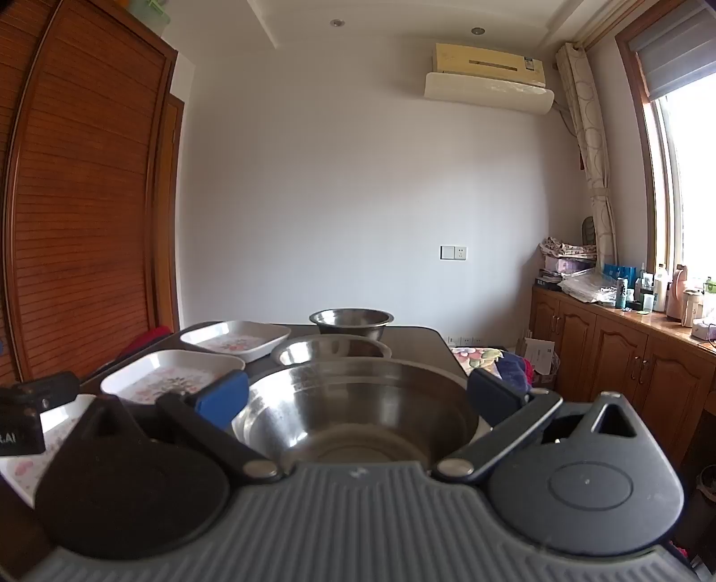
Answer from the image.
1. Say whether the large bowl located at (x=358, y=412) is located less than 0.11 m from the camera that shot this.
no
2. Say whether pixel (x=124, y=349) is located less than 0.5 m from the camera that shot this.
no
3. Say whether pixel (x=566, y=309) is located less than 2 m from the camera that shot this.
yes
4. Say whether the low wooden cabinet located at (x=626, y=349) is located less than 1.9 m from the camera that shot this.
yes
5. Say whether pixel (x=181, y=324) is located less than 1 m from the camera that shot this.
no
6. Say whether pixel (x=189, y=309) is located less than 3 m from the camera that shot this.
yes
